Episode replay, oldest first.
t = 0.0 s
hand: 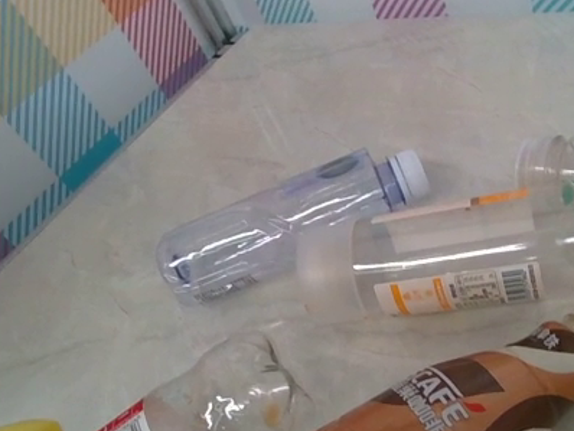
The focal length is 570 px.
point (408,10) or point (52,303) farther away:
Point (408,10)
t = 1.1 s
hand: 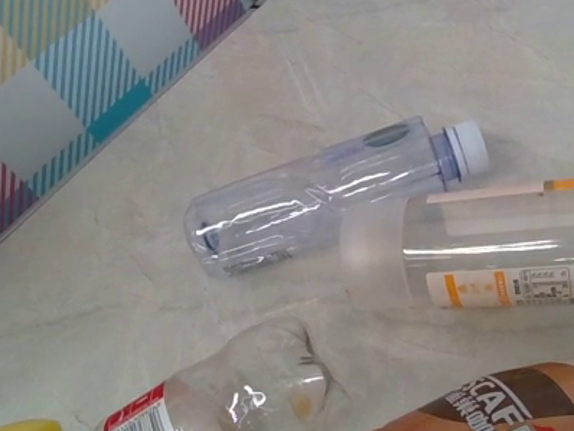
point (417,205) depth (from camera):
10.7 in
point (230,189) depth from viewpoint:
13.7 in
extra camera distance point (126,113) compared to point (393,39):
7.2 in
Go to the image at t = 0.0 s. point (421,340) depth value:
12.1 in
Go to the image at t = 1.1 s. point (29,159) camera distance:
24.2 in
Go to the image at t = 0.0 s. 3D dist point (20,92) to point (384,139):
16.1 in
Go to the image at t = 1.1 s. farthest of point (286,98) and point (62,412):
Point (286,98)
